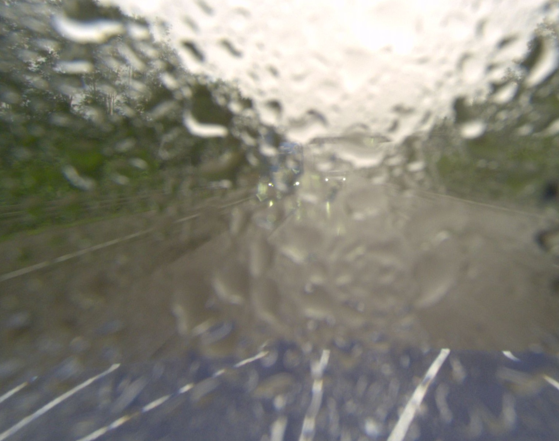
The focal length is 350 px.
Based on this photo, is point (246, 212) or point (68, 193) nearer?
point (246, 212)

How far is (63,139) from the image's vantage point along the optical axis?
39.5 metres

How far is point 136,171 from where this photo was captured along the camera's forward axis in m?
26.9

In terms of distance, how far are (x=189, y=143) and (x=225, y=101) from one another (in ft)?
85.8

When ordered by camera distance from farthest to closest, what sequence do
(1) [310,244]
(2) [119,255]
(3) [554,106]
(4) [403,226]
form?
(3) [554,106] > (4) [403,226] > (2) [119,255] > (1) [310,244]

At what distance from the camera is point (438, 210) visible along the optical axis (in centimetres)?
1217

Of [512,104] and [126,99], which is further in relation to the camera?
[512,104]

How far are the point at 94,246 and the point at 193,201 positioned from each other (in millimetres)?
13589

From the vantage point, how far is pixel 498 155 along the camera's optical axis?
1427 cm

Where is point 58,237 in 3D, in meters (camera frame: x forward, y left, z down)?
(11.53, 6.37, 0.39)

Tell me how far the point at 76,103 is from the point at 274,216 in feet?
131

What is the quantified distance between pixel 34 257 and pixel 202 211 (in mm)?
8576

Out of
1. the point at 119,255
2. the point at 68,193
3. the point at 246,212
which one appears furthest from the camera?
the point at 68,193

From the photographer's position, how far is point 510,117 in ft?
197

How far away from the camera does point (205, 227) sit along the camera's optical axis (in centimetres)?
1180

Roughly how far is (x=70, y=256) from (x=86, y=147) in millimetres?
39967

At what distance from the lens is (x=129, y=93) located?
1811 inches

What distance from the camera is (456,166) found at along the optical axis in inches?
795

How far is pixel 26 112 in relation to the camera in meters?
38.4

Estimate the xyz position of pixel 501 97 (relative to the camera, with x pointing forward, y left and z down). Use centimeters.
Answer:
(6333, -4520, -2487)

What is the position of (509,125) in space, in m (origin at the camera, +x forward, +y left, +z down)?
(59.82, -44.00, -17.97)

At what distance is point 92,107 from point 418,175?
3898 cm

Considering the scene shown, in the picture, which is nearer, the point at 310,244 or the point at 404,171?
the point at 310,244
